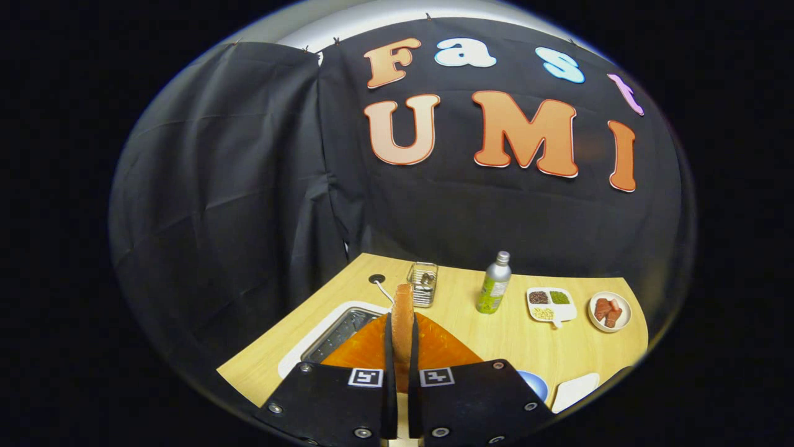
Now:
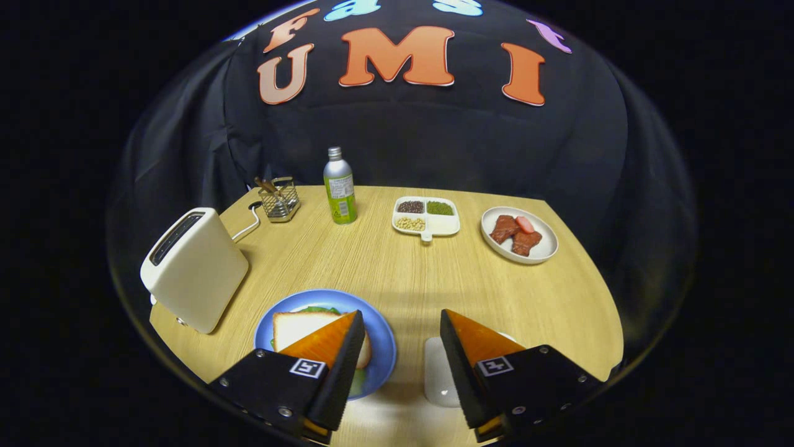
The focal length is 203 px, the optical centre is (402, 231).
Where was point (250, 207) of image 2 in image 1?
[372, 280]
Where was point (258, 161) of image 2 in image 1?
[359, 220]
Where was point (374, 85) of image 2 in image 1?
[508, 169]
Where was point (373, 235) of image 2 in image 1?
[516, 324]
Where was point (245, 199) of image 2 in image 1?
[358, 267]
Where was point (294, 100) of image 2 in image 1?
[418, 165]
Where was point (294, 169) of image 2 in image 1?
[405, 240]
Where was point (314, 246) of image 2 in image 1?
[470, 339]
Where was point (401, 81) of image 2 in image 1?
[534, 169]
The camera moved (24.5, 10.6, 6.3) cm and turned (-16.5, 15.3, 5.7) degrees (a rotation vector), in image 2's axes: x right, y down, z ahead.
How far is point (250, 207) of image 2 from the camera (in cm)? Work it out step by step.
Match in image 1: (372, 280)
Lens distortion: too large to triangulate
Depth by eye ~ 52.2 cm
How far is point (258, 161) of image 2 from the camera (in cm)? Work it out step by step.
Match in image 1: (359, 220)
Lens distortion: too large to triangulate
Depth by eye ~ 74.2 cm
